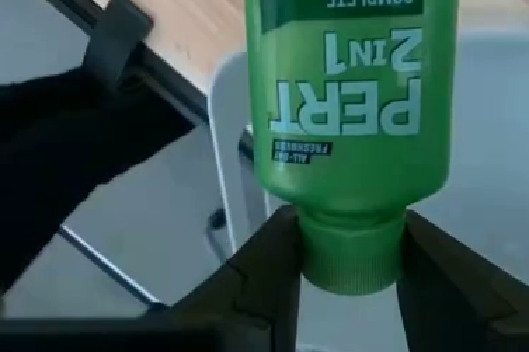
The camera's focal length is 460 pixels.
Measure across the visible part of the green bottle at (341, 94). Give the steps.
True size ≈ 3.5 cm
Edges: (251, 94), (451, 94)
Size in the image = 451 − 251 = 200 px
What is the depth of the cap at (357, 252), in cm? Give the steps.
True size ≈ 1.8 cm
Edges: (305, 252), (399, 252)
Size in the image = 399 − 305 = 94 px
Distance from the camera = focal length × true size / size in the image = 460 × 1.8 / 94 = 8.8 cm
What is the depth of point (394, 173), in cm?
7.9
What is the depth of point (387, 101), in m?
0.076
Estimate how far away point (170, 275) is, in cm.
153.9
